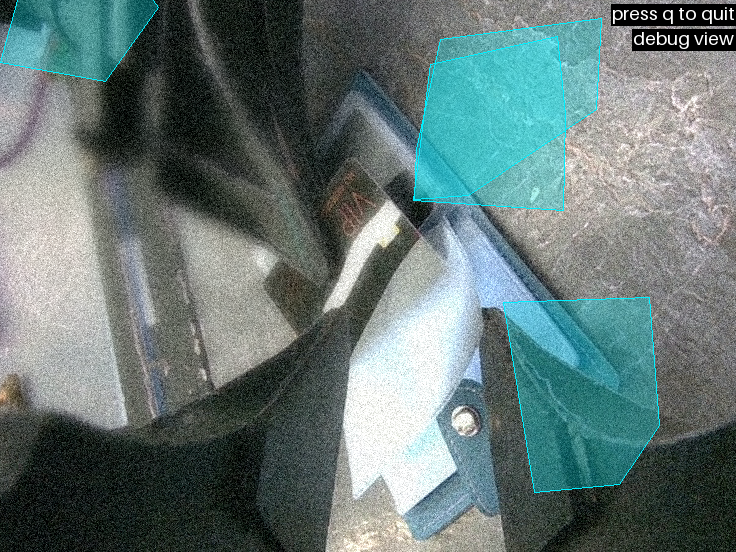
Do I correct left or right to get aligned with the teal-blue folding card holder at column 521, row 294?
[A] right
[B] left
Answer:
[A] right
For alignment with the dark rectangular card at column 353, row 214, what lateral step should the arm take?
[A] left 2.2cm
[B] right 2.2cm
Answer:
[A] left 2.2cm
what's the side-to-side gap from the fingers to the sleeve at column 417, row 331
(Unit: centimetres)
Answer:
right 0.1cm
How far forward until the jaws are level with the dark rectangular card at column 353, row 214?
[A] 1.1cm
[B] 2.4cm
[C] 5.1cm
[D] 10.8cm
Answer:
[C] 5.1cm
